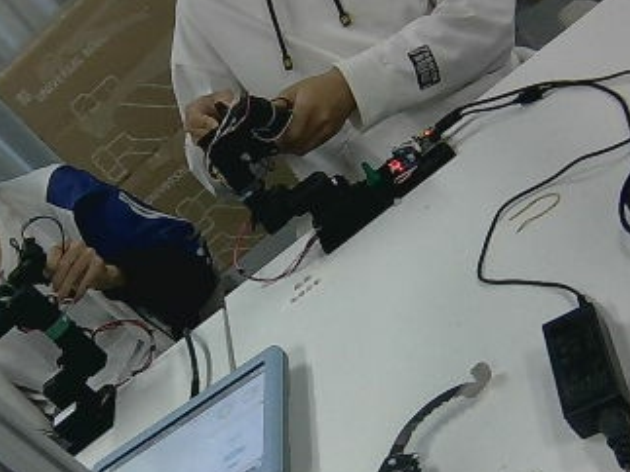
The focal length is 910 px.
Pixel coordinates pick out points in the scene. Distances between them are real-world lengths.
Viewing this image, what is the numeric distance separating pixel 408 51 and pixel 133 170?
5.678 feet

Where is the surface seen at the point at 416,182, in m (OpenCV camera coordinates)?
(0.122, -0.064, 1.113)

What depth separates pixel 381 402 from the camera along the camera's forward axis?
856mm

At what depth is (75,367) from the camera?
1181 millimetres

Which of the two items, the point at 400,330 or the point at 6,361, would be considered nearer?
the point at 400,330

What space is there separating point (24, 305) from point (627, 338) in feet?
2.475

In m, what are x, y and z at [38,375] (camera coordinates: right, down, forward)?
(-0.465, 0.234, 1.492)

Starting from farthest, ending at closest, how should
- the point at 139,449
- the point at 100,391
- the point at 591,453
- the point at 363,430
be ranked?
the point at 100,391
the point at 139,449
the point at 363,430
the point at 591,453

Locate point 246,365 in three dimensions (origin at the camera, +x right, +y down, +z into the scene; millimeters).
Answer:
(-75, 143, 991)

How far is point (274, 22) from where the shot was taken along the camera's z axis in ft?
4.700

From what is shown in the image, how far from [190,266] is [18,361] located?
0.324 m

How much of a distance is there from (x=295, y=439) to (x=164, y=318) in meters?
0.663

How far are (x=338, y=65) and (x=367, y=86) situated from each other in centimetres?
6.1

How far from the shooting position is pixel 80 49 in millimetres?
2736

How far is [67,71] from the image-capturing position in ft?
9.013

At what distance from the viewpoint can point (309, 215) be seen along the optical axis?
3.900 ft

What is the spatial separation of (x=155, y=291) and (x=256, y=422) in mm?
637

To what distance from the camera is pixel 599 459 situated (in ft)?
2.151

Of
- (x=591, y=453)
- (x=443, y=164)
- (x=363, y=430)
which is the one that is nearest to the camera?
(x=591, y=453)

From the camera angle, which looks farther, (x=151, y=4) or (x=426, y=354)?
(x=151, y=4)

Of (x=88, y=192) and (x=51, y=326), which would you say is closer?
(x=51, y=326)

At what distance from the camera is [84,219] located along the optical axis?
151.0 cm

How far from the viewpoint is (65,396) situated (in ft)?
3.902
